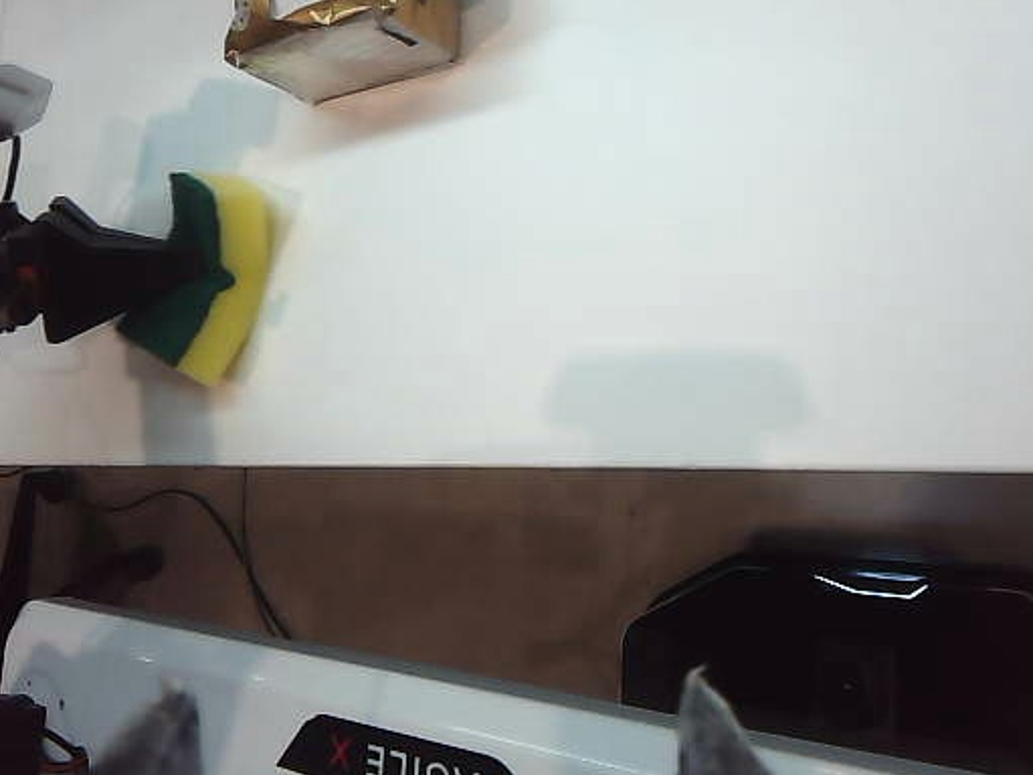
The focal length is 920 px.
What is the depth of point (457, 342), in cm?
38.9
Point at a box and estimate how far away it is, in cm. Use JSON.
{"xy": [340, 45], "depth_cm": 39.5}
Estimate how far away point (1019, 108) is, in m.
0.269
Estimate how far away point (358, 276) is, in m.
0.430
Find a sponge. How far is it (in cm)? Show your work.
Pixel: (197, 326)
Edges: (172, 365), (237, 179)
Size in the image = sqrt((237 - 172)^2 + (365 - 179)^2) = 197 px
Physical size: about 10.2 cm
Distance from the camera = focal length * physical size / size in the image = 920 * 10.2 / 197 = 47.6 cm
